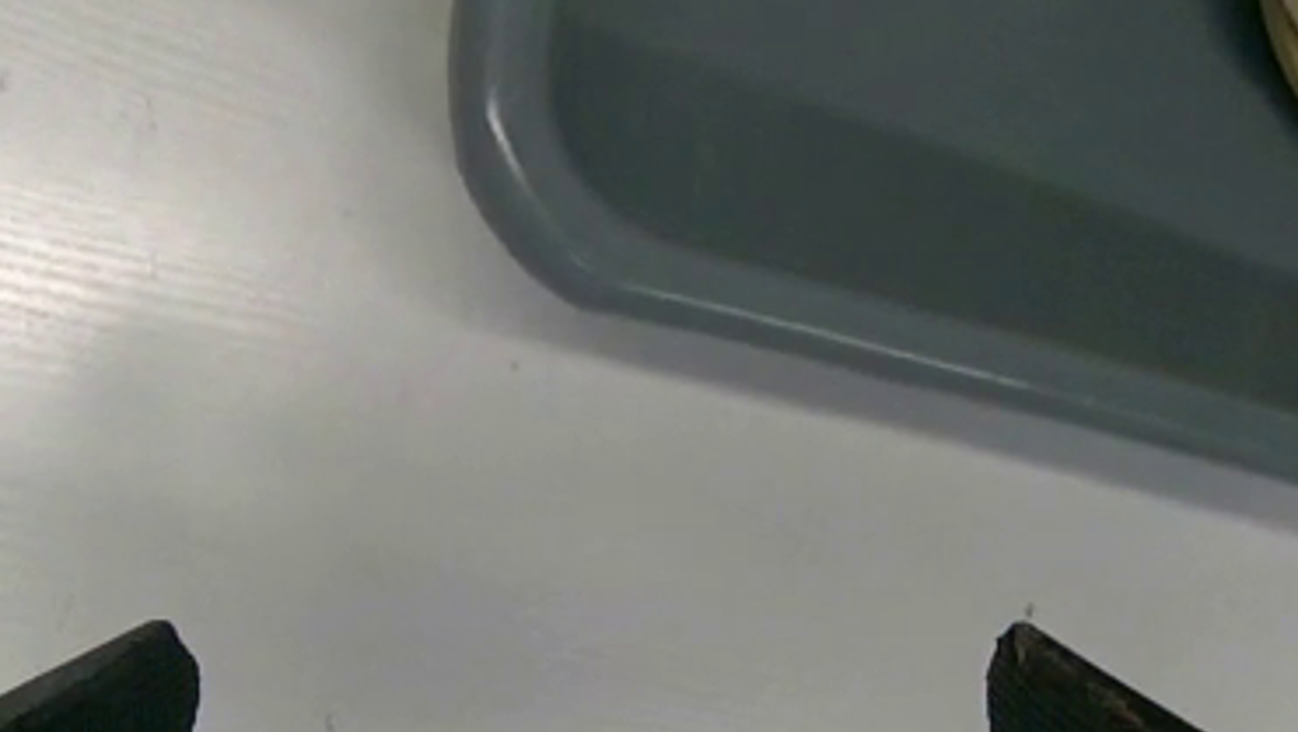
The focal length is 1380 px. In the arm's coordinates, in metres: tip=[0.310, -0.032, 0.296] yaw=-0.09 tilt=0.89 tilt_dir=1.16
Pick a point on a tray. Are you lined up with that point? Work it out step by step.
Tray: at (858, 47)
Where the gripper would land if lowered straight down: (280, 495)
Error right in the image ~ 0.188 m
Error up in the image ~ 0.150 m
Image right, in the arm's axes = (cos(yaw), sin(yaw)) = (cos(-0.09), sin(-0.09)) = (0.996, -0.090)
Image up, in the arm's axes = (-sin(yaw), cos(yaw)) = (0.090, 0.996)
Move = error right * image right + error up * image up = 0.188 * (0.996, -0.090) + 0.150 * (0.090, 0.996) = (0.201, 0.132) m
Target = tip + move = (0.310, -0.032) + (0.201, 0.132) = (0.511, 0.100) m
Length of the move = sqrt(0.201**2 + 0.132**2) = 0.240 m
Lined up (within 0.02 m)? 0.240 >= 0.02, so no
